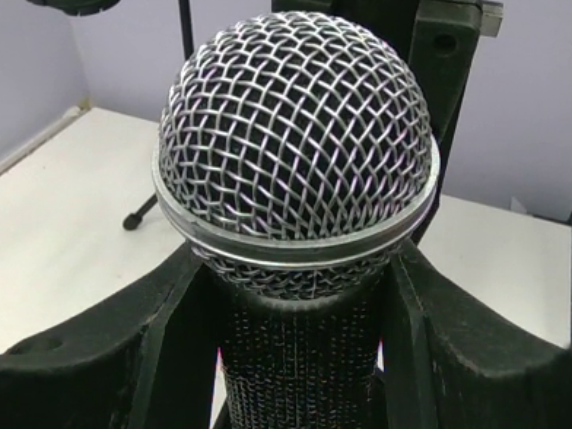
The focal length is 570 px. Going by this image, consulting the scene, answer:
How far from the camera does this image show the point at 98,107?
3.027ft

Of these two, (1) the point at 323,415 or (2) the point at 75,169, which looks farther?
(2) the point at 75,169

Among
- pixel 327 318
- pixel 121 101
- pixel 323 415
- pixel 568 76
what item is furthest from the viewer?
pixel 121 101

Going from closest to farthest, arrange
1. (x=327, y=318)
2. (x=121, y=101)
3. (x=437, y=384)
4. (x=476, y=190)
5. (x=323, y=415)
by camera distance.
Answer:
(x=437, y=384) → (x=327, y=318) → (x=323, y=415) → (x=476, y=190) → (x=121, y=101)

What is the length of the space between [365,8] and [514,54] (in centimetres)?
51.0

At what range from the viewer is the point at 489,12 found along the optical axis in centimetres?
18.8

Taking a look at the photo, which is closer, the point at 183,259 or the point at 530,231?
the point at 183,259

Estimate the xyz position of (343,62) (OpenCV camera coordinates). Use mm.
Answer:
(9, -25, 91)

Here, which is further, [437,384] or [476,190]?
[476,190]

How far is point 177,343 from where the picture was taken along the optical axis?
0.095 metres

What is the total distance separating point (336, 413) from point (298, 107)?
0.278ft

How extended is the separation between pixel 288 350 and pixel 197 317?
0.86 inches

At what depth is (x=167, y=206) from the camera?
9.6 centimetres

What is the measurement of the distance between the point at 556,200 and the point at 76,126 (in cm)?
68.3

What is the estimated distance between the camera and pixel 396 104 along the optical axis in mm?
93

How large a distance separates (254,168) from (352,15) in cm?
13.1

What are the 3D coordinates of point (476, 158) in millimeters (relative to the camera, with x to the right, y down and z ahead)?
(251, -74, 734)

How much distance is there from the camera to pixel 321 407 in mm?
137

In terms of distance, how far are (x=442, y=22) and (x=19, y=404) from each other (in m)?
0.168

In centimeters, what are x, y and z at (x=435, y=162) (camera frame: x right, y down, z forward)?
(2.7, -0.9, 10.1)

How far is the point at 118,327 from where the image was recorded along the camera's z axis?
8.7cm

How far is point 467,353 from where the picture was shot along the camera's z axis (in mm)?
69

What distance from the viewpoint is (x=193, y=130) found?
90mm
